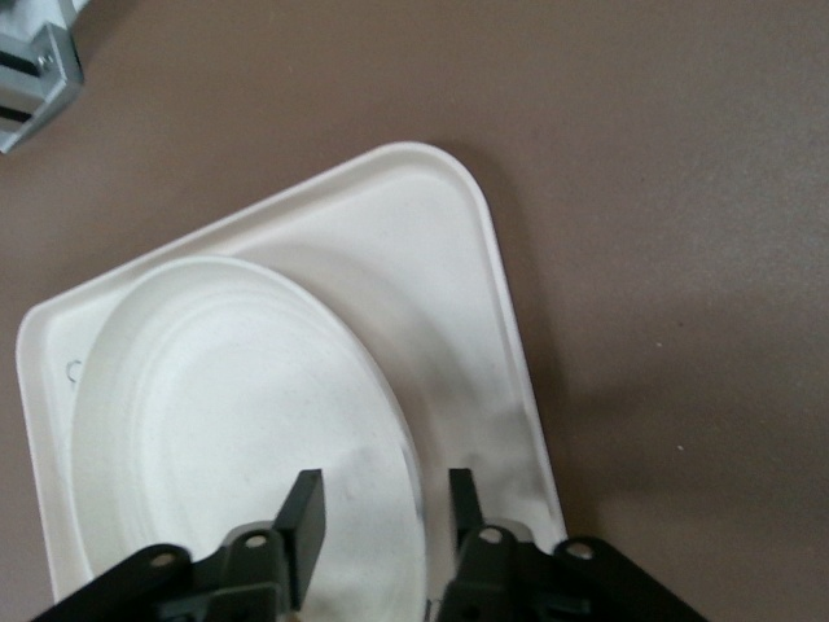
To line up on the plate @ (219, 388), the camera view shows the gripper should go up.
Relative to my fingers, the tray @ (441, 258) is on my right.
The left/right displacement of the plate @ (219, 388) relative to the tool tip is 7.5 cm left.
The forward distance from the fingertips along the gripper's pointing direction to the tray @ (441, 258) is 2.4 cm.
The approach-axis offset between the TCP and the plate @ (219, 388) is 5.6 cm.
